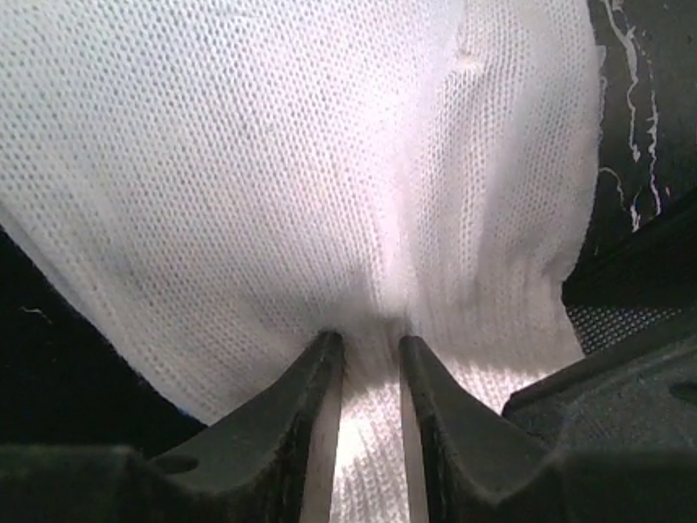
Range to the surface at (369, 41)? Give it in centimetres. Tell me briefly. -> It's about 12.4cm away.
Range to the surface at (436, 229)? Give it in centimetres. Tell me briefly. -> It's about 14.0cm away.
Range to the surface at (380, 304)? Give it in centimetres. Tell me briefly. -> It's about 13.8cm away.
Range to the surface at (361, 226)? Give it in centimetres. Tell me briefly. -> It's about 13.0cm away.
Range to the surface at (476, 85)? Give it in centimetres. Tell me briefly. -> It's about 13.6cm away.
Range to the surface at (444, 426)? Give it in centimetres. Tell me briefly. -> It's about 8.9cm away.
